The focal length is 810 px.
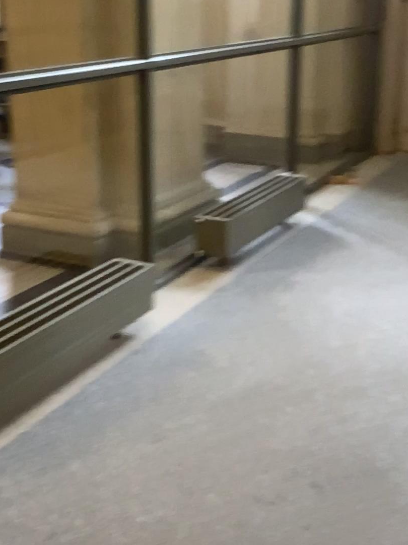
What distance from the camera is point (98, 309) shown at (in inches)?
127

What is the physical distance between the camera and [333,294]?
4.08 m

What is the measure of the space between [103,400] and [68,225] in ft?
5.77

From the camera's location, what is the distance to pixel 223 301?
4.00m

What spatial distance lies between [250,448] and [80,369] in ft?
2.84

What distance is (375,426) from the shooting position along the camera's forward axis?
2.87 metres

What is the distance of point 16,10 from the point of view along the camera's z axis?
431cm

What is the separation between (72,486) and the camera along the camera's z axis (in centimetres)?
254

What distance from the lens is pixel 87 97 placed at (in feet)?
14.6

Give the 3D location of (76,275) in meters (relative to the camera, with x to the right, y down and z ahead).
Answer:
(-0.57, 0.01, 3.63)

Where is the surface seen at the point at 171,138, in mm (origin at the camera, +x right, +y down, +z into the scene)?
(-201, -812, 4889)

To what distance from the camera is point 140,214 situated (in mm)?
4655

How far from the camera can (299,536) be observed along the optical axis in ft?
7.60

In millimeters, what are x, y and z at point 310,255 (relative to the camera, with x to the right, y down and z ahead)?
(611, -94, 4634)
